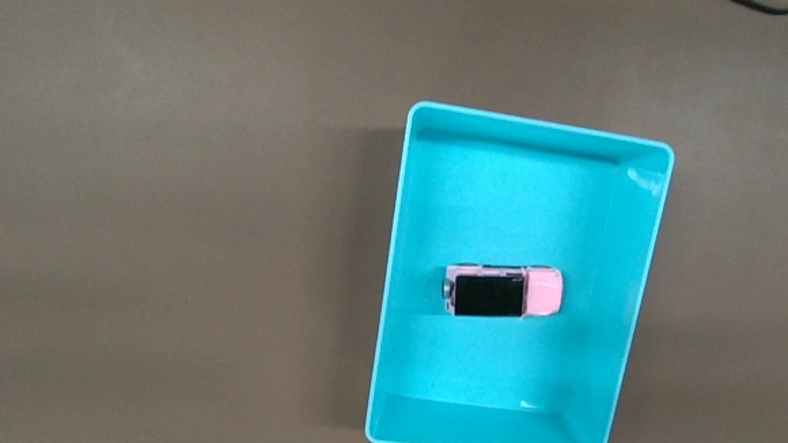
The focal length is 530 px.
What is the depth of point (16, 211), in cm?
53.6
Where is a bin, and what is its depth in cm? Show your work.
Location: (474, 423)
Edge pixels: (385, 271), (640, 307)
Apparent span = sqrt((640 - 385)**2 + (307 - 271)**2) = 258 px
True span ~ 25.9 cm
Distance = focal length * true span / apparent span = 530 * 25.9 / 258 = 53.2 cm
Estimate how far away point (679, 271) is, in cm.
58.3
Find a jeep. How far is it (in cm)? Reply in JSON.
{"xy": [504, 291], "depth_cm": 54.4}
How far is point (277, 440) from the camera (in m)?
0.601
